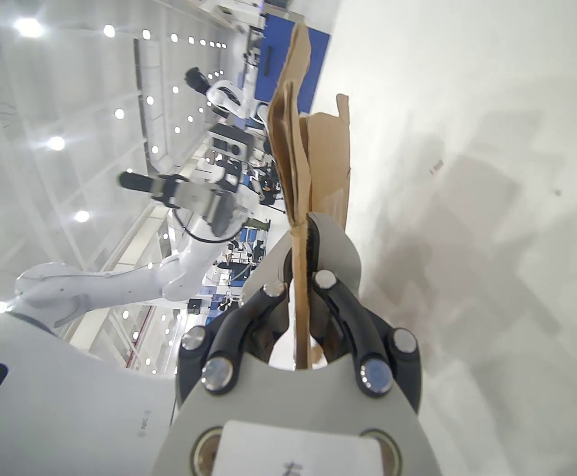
Estimate depth: the thin cardboard near (293, 148). Measure in centimetres. No need to be exact. Digits only. 9
distance from the spot at pixel (394, 354) to the thin cardboard near (293, 148), in centimetres? No need to be exact. Digits only. 8
Say which is more distant from the camera: the spot at pixel (242, 137) or the spot at pixel (394, 354). spot at pixel (242, 137)
Tell which is farther away: the spot at pixel (427, 400) or the spot at pixel (124, 151). spot at pixel (124, 151)
